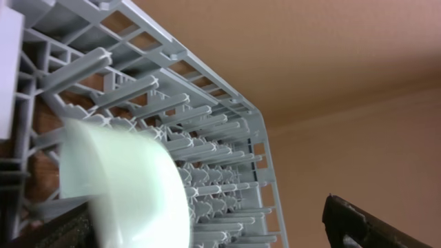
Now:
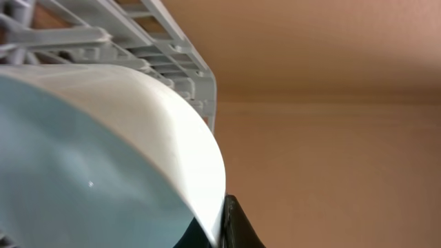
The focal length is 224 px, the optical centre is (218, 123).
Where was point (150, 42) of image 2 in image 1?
[217, 102]
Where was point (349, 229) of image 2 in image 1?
[424, 214]
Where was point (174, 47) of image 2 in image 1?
[231, 100]
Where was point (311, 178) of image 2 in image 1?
[368, 174]
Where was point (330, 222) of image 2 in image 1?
[401, 211]
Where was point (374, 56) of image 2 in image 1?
[376, 63]
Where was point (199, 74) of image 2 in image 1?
[249, 113]
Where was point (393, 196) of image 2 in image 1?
out of view
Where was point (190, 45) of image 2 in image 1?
[242, 96]
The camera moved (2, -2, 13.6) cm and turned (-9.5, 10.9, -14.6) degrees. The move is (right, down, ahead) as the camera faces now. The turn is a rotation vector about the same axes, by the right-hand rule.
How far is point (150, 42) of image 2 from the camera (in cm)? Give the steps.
Same point in image 1: (217, 102)
Lens distortion: small
Without the rotation = (217, 102) rotated by (9.5, -10.9, 14.6) degrees = (184, 58)
Parallax in x = 184 - 150 = 34 px
Pixels from centre = 184 - 218 = -34 px
Depth = (focal length * move right - pixels from centre * move ahead) / parallax = (224 * 2 - (-34) * 13.6) / 34 = (448 - (-462.4)) / 34 = 910.4 / 34 = 26.8 cm
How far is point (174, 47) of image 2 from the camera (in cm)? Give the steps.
Same point in image 1: (231, 100)
Lens distortion: small
Without the rotation = (231, 100) rotated by (9.5, -10.9, 14.6) degrees = (199, 60)
Parallax in x = 199 - 174 = 25 px
Pixels from centre = 199 - 218 = -19 px
Depth = (focal length * move right - pixels from centre * move ahead) / parallax = (224 * 2 - (-19) * 13.6) / 25 = (448 - (-258.4)) / 25 = 706.4 / 25 = 28.3 cm
